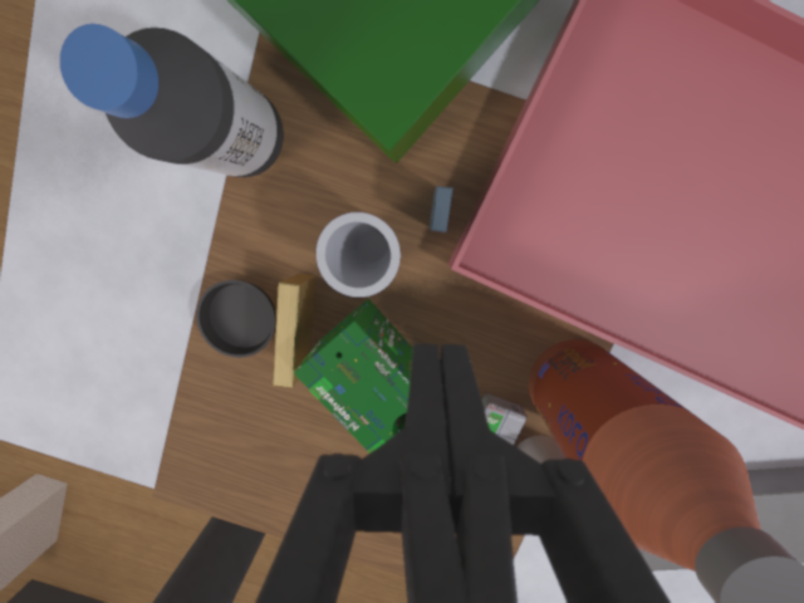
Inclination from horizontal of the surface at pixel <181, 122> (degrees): 58°
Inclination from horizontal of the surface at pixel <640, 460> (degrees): 60°
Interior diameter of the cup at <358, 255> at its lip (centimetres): 3.6 cm
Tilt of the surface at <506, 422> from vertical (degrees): 90°
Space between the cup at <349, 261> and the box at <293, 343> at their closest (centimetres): 2.5 cm
